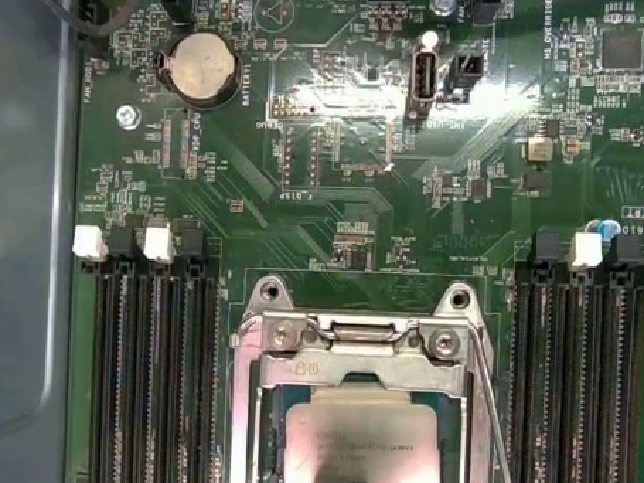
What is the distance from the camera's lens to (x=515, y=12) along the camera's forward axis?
0.560ft

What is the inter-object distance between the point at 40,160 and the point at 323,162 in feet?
0.268

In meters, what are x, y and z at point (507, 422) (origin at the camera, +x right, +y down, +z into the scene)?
(0.053, 0.052, 0.159)

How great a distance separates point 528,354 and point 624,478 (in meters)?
0.042

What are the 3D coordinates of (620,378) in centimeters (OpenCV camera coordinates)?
(8.3, 3.8, 15.5)

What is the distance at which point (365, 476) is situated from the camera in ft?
0.504

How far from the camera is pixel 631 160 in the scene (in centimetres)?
16.5

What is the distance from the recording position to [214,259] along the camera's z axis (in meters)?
0.170

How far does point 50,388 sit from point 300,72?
0.397ft

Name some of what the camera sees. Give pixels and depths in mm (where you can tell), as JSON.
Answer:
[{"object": "thin bare wire locking lever", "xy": [503, 461]}, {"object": "green circuit board", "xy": [326, 149], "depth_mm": 171}]

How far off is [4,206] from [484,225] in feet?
0.431

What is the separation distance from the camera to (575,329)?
15.8cm

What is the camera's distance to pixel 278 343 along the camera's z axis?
160 millimetres

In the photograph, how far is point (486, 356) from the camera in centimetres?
16.1

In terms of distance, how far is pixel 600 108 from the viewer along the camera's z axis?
167 mm
